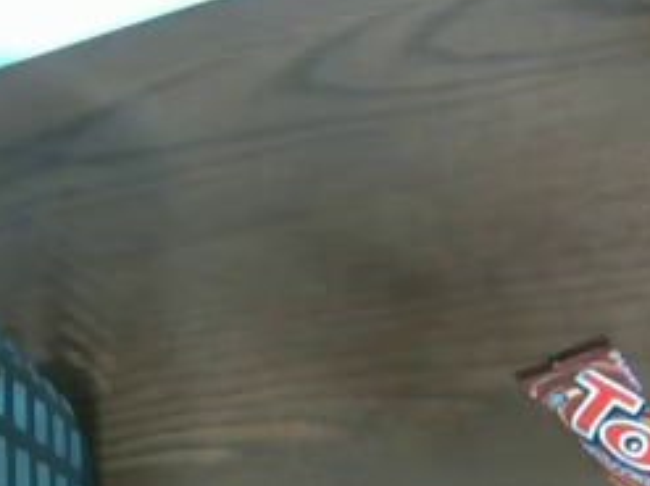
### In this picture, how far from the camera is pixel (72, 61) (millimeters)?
667 millimeters

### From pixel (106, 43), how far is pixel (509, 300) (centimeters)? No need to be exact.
38 centimeters

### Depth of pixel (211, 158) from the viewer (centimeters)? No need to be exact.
59 centimeters

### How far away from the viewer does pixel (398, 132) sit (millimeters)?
564 millimeters

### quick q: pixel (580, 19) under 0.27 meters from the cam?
No

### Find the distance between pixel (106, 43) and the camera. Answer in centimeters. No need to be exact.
67 centimeters

